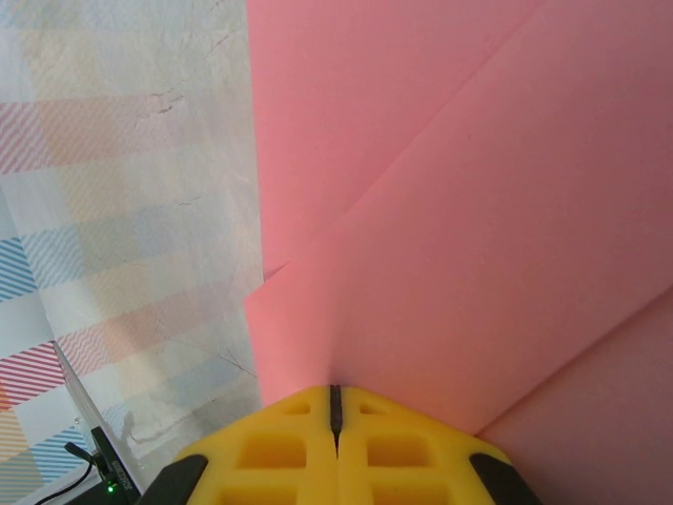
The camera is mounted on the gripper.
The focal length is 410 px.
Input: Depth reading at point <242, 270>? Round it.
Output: It's about 11 centimeters away.
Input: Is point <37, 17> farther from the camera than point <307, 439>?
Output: Yes.
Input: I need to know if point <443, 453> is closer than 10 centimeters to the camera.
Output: Yes.
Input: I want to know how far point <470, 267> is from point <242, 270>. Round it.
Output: My estimate is 7 centimeters.
